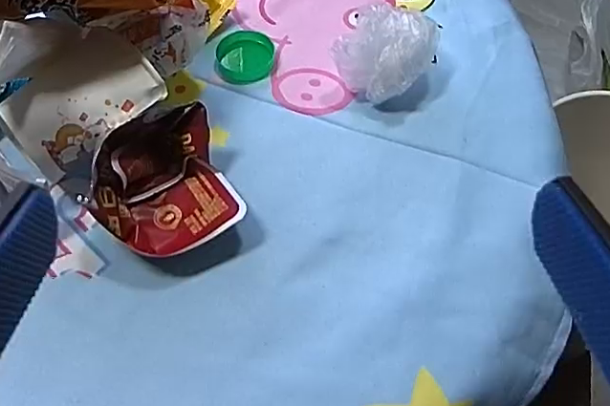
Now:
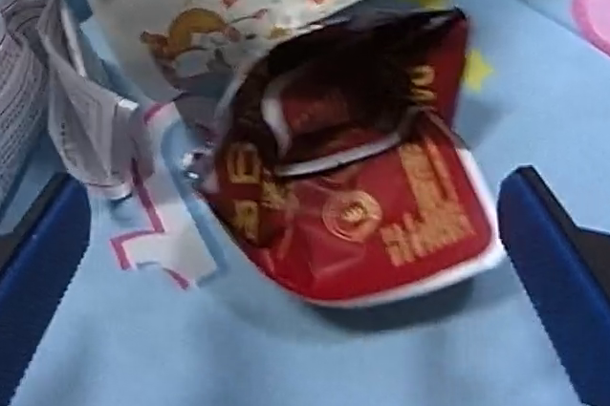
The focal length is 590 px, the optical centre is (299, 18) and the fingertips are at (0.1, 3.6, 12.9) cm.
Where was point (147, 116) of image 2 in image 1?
[49, 189]
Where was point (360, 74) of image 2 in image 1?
[156, 146]
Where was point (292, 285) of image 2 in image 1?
[144, 254]
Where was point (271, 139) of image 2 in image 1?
[118, 181]
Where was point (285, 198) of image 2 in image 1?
[131, 213]
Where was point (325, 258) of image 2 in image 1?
[157, 240]
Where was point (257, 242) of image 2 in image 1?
[122, 237]
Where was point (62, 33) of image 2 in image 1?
out of view
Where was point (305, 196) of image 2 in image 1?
[141, 212]
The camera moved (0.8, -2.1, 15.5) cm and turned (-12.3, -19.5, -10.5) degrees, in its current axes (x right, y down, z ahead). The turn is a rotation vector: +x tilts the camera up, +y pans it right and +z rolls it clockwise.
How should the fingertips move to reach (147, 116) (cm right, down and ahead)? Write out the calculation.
Match in image 1: (49, 189)
Lens distortion: too large to triangulate
Depth by eye ~ 19.2 cm
Right of the camera ~ -5.1 cm
Down from the camera ~ 3.3 cm
From the fingertips = (right, down, depth) - fingertips = (-5.1, 3.3, 19.2) - (0.1, 3.6, 12.9) = (-5.2, -0.3, 6.3) cm
Between the fingers? no
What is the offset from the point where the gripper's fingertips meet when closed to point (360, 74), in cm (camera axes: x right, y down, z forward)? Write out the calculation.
Match in image 1: (156, 146)
Lens distortion: small
Without the rotation = (156, 146) rotated by (12.3, 19.5, 10.5) degrees = (352, 7)
Shift in y = 7 - 74 = -67 px
Pixels from centre = 7 - 18 = -11 px
Depth = (focal length * move down - pixels from centre * move ahead) / shift = (590 * (-2.1) - (-11) * 15.5) / (-67) = (-1239 - (-170.5)) / (-67) = -1068.5 / (-67) = 15.9 cm
Right of the camera = (x - centre x) * depth / focal length = (360 - 299) * 15.9 / 590 = 1.6 cm
Down from the camera = (y - centre y) * depth / focal length = (74 - 18) * 15.9 / 590 = 1.5 cm
From the fingertips = (right, down, depth) - fingertips = (1.6, 1.5, 15.9) - (0.1, 3.6, 12.9) = (1.5, -2.1, 3.0) cm
Between the fingers? no
